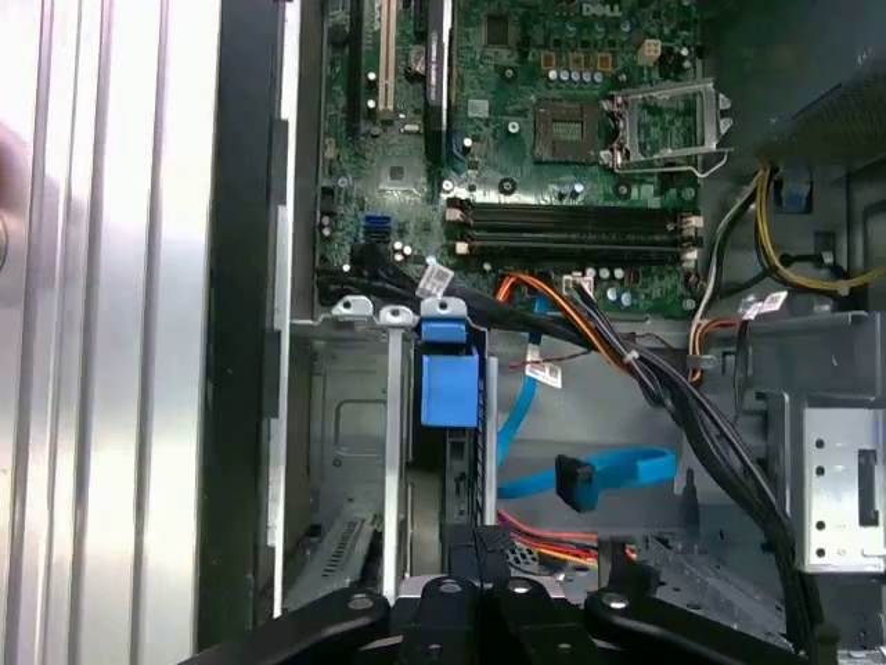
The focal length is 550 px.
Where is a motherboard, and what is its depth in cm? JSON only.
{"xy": [505, 135], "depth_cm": 35.5}
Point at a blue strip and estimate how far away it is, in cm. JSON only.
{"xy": [528, 394], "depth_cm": 29.4}
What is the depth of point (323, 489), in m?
0.354
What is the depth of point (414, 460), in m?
0.209
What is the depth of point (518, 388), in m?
0.363
